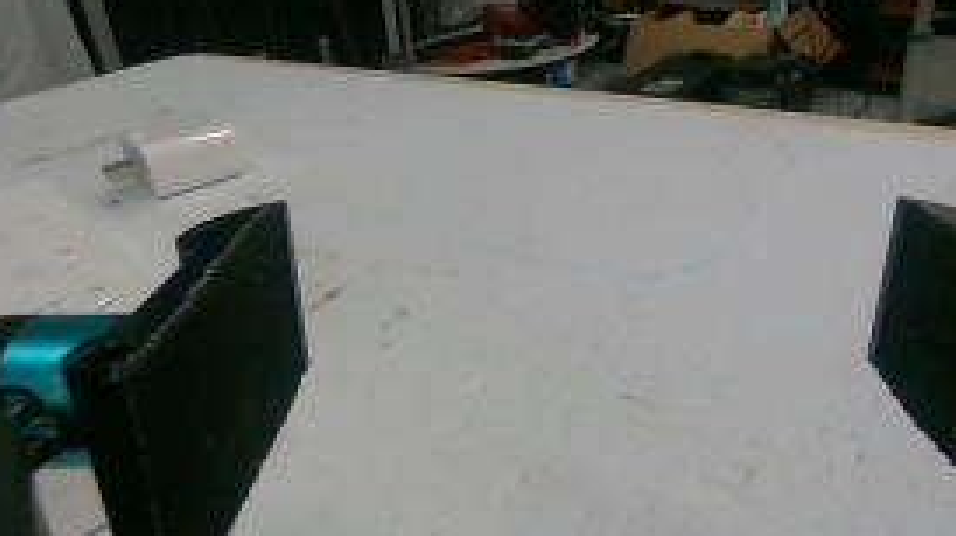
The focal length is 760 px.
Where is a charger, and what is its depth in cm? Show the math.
Location: (180, 152)
Endpoints: (108, 174), (232, 137)
Apparent span = sqrt((232 - 108)**2 + (174 - 137)**2) = 129 px
Real span ~ 6.8 cm
Depth = focal length * real span / apparent span = 760 * 6.8 / 129 = 40.1 cm
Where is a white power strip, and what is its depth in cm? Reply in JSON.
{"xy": [5, 253], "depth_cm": 27.2}
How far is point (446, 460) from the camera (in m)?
0.21
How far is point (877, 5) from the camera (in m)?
2.39
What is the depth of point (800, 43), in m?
2.42
